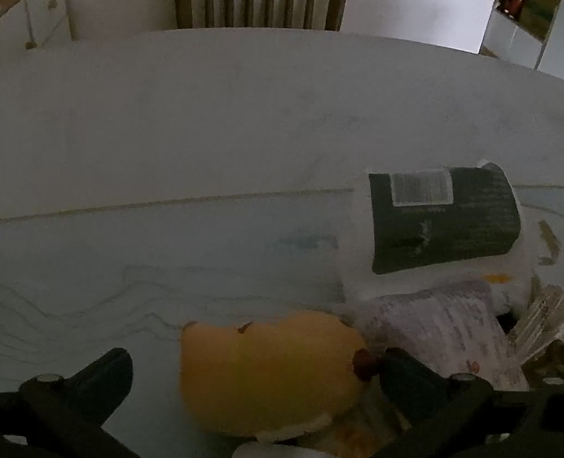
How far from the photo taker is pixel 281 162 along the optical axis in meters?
0.294

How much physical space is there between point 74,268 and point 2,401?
14.8cm

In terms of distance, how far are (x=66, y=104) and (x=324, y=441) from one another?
0.345 meters

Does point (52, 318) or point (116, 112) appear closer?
point (52, 318)

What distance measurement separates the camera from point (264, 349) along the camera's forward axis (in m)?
0.143

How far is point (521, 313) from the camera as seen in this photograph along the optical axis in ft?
0.670

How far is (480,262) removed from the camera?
20.3cm

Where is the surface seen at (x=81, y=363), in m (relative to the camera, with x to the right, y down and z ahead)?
(-0.098, 0.065, 0.176)

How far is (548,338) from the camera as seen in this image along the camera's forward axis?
0.168m

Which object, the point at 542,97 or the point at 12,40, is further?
the point at 12,40

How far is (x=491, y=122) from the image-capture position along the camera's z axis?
387 mm

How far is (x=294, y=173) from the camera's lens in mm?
288

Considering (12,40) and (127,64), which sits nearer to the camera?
(127,64)

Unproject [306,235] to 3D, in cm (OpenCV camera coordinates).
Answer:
(1.5, 0.4, 24.8)

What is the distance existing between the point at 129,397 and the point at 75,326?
0.165 feet

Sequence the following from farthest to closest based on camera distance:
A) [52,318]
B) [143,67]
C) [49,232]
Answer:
[143,67] → [49,232] → [52,318]

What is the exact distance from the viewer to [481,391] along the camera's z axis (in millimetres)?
87

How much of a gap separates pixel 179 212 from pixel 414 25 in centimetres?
119.4

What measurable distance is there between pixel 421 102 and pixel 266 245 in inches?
9.92

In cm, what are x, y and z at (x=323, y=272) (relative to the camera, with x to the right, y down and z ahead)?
(2.4, 2.4, 23.2)

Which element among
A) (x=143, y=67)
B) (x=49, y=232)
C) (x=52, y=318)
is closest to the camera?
(x=52, y=318)

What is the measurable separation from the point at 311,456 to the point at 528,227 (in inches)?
9.73

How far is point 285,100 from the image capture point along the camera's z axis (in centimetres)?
35.6
